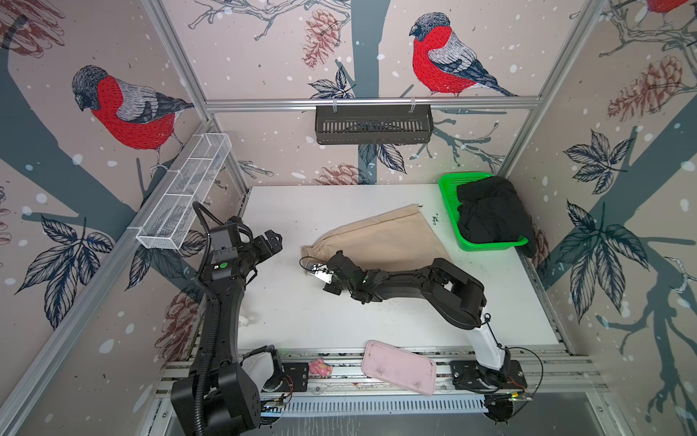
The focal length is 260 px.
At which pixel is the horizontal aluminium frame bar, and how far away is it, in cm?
(326, 104), 91.9 cm
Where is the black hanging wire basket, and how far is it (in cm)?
(346, 124), 95.3 cm
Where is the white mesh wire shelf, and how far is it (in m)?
(168, 225), 0.711 m
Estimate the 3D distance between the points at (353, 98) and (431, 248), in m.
0.630
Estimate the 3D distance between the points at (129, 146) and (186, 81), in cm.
31.6
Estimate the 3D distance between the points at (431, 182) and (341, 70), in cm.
64.5
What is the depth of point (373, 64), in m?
0.877
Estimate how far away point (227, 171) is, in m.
1.138
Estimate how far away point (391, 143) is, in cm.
111.4
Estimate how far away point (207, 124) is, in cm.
95.3
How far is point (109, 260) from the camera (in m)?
0.582
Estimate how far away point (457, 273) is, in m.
0.560
